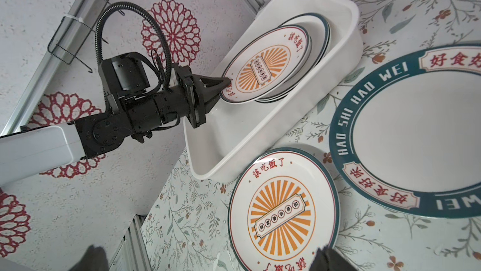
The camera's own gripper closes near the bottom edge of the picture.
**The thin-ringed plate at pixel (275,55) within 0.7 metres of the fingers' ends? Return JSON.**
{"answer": true}

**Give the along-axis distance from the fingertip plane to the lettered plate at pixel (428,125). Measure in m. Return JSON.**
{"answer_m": 0.146}

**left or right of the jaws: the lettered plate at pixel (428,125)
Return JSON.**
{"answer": "right"}

